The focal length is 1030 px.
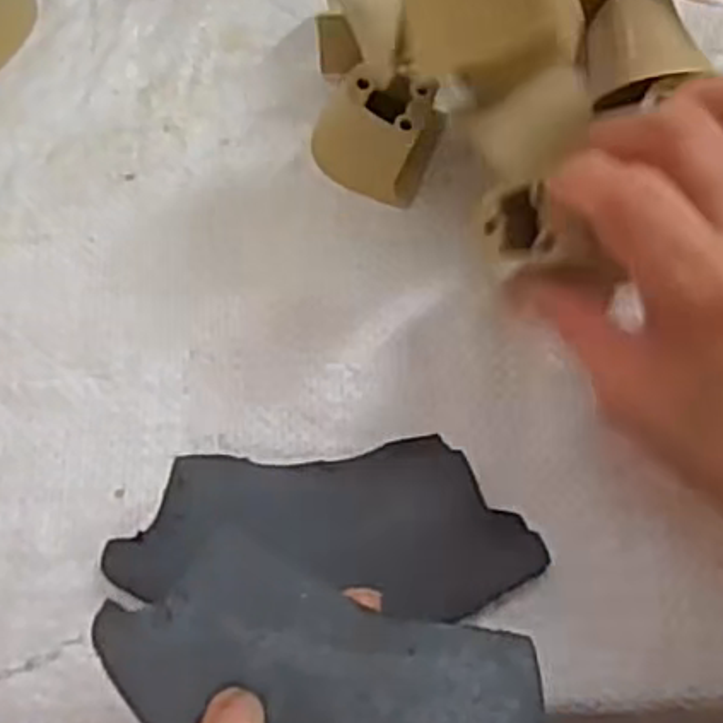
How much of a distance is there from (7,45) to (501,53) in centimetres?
22.3

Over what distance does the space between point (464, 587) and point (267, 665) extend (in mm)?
89

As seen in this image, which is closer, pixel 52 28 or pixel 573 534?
pixel 573 534

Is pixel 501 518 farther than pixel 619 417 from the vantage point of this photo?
Yes

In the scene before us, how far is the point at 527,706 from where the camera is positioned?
264 millimetres

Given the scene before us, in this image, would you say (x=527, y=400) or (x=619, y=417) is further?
(x=527, y=400)

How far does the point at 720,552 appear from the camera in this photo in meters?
0.330

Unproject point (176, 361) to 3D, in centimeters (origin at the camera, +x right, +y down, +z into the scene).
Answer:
(-6.3, -0.1, 35.5)

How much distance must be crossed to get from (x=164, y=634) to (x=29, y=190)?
0.633 feet

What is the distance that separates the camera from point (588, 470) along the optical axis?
339mm

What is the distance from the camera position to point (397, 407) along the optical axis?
34.9cm

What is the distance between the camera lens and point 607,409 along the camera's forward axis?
29.7 centimetres

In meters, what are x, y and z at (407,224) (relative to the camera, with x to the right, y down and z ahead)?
(0.017, -0.050, 0.371)

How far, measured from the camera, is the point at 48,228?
0.372m

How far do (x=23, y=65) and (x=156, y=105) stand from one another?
0.060 metres

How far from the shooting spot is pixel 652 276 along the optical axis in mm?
261

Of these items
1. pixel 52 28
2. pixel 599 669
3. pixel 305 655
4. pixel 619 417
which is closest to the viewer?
pixel 305 655

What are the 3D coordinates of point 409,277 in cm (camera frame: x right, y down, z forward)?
(1.7, -3.0, 36.4)

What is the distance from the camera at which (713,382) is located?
0.269 m

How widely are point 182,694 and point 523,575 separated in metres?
0.120

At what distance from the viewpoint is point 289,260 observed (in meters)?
0.366

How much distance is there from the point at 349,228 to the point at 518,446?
9.6 cm

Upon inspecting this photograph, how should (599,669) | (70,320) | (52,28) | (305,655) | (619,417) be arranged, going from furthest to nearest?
(52,28)
(70,320)
(599,669)
(619,417)
(305,655)
